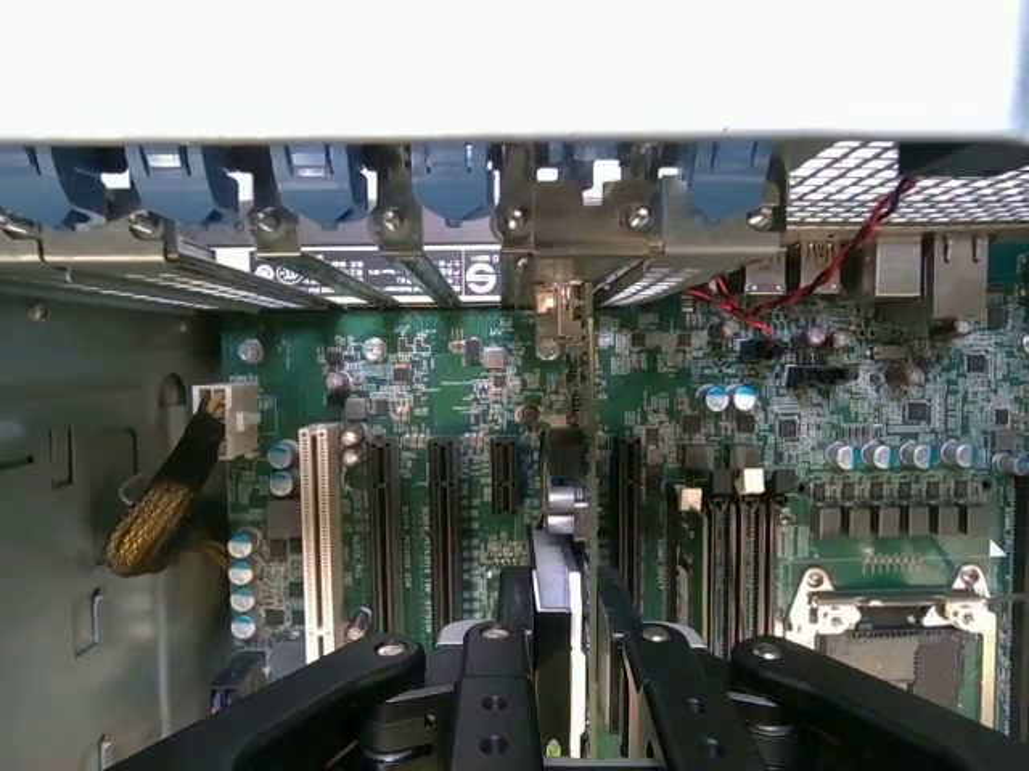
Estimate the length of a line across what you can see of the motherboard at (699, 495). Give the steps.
Actual size ≈ 27.3 cm
Endpoints: (230, 510), (1014, 486)
Size in the image = √((1014 − 230)² + (510 − 486)²) = 784 px
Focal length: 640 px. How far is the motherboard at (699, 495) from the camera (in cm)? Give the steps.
Depth = focal length × actual size ÷ size in the image = 640 × 27.3 ÷ 784 = 22.3 cm
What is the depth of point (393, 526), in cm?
21.4
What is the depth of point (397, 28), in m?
0.061
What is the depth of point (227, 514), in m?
0.214
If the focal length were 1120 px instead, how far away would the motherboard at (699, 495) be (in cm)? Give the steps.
Depth = focal length × actual size ÷ size in the image = 1120 × 27.3 ÷ 784 = 39.0 cm
